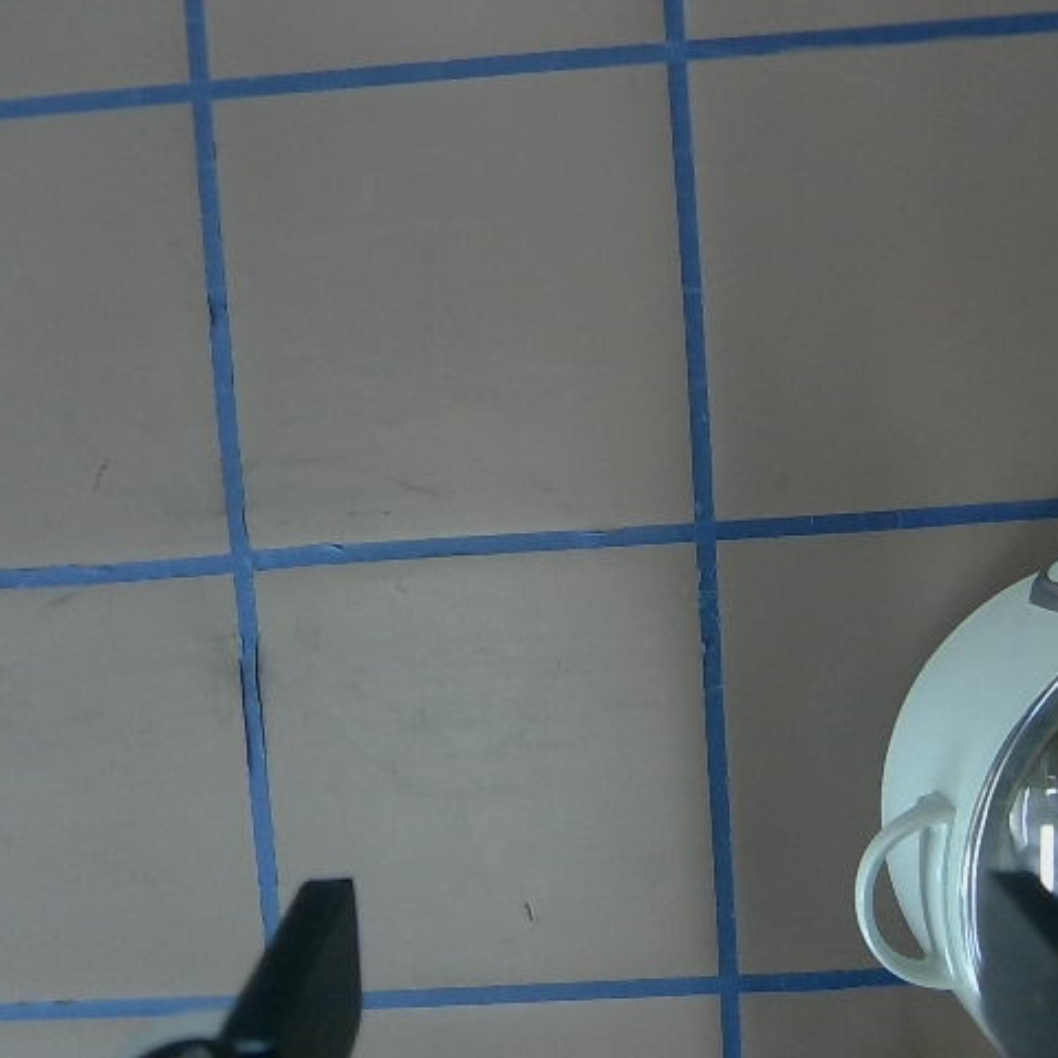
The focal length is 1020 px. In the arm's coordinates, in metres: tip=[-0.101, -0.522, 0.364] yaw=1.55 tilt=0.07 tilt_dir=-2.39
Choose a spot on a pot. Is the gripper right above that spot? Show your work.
Pot: pixel (973, 730)
Where the gripper would land: (640, 603)
Offset right in the picture ≈ 0.133 m
Offset up in the picture ≈ -0.038 m
Picture right, in the arm's axes = (cos(yaw), sin(yaw)) = (cos(1.55), sin(1.55)) = (0.021, 1.000)
Picture up, in the arm's axes = (-sin(yaw), cos(yaw)) = (-1.000, 0.021)
Move = offset right × picture right + offset up × picture up = 0.133 × (0.021, 1.000) + (-0.038) × (-1.000, 0.021) = (0.041, 0.132) m
Goal = tip + move = (-0.101, -0.522) + (0.041, 0.132) = (-0.060, -0.390) m
Length of the move = √(0.041² + 0.132²) = 0.138 m
Lined up (within 0.02 m)? 0.138 ≥ 0.02, so no
